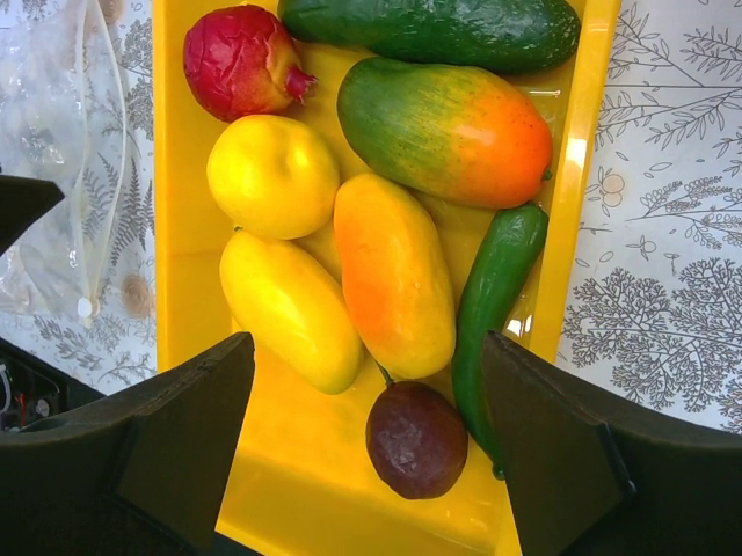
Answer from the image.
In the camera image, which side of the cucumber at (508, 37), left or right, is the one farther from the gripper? Right.
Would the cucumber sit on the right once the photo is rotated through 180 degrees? No.
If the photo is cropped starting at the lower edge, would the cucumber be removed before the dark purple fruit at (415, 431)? No.
